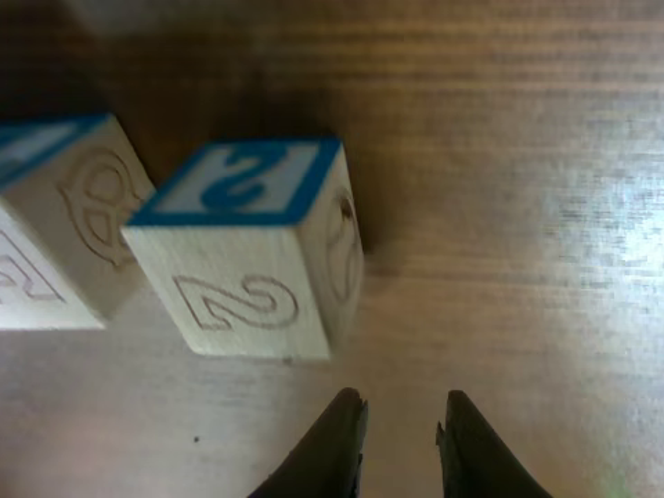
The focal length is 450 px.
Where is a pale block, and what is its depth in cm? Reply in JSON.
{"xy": [242, 235], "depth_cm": 6.5}
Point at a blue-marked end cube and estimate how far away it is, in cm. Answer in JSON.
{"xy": [248, 181], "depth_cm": 7.5}
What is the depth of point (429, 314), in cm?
11.5
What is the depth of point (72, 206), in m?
0.08
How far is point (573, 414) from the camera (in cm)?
13.6
